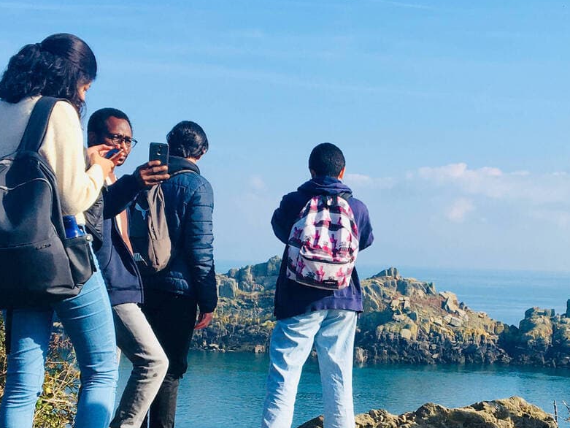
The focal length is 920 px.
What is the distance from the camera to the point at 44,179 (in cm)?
394

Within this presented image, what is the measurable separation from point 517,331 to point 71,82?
29.0m

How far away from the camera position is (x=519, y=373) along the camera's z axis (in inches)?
1112

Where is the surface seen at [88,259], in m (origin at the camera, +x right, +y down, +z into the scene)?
(-0.84, 0.19, 4.11)

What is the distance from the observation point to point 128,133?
5.29 m

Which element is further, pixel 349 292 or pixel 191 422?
pixel 191 422

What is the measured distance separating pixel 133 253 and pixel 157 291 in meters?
0.43

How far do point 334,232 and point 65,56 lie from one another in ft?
6.93

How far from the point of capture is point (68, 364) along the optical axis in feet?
20.9

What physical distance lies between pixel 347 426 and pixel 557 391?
19143 millimetres

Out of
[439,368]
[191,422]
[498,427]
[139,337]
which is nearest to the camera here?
[139,337]

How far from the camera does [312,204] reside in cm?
573

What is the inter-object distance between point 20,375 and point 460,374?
2451 centimetres

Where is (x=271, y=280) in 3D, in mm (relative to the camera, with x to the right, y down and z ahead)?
(-434, 2440, 34215)

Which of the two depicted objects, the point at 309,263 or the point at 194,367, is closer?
the point at 309,263

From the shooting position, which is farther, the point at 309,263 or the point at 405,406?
the point at 405,406

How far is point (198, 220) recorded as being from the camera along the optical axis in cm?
574

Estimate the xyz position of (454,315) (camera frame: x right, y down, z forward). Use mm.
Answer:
(5832, 3511, 31430)

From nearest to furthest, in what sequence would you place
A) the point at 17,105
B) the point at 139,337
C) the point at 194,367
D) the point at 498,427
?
the point at 17,105 < the point at 139,337 < the point at 498,427 < the point at 194,367

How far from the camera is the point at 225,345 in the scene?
92.1 feet

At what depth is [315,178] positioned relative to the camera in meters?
5.93

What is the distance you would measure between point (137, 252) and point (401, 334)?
23844mm

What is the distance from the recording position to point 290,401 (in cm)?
582
